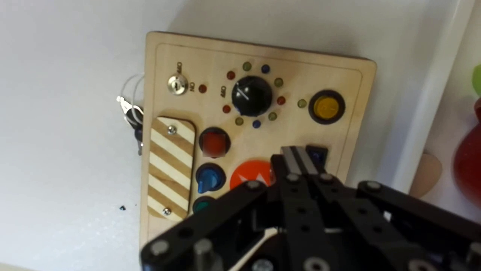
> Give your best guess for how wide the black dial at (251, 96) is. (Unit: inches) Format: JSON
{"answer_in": 1.0}
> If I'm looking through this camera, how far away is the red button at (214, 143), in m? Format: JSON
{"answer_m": 0.194}
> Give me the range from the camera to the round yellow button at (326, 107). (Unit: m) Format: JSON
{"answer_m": 0.178}
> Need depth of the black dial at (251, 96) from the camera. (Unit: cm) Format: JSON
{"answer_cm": 17.4}
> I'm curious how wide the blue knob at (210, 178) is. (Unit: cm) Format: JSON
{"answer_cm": 2.2}
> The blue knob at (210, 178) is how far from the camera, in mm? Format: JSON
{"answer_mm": 200}
